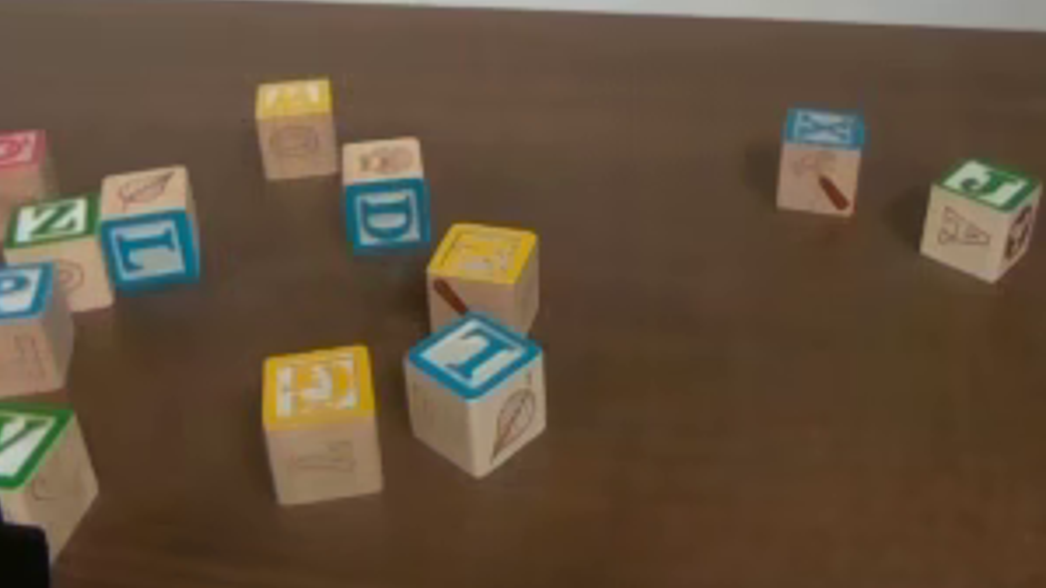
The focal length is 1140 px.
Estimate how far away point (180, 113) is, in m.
0.55
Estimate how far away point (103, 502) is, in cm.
33.3
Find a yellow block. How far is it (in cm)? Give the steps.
Location: (316, 383)
Endpoints: (263, 394), (367, 381)
Span in pixels = √((367 - 263)² + (394 - 381)²) = 105 px
Actual span ≈ 3.0 cm
Depth = focal length · actual span / span in pixels = 1140 · 3.0 / 105 = 32.6 cm
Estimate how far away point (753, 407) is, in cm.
36.9
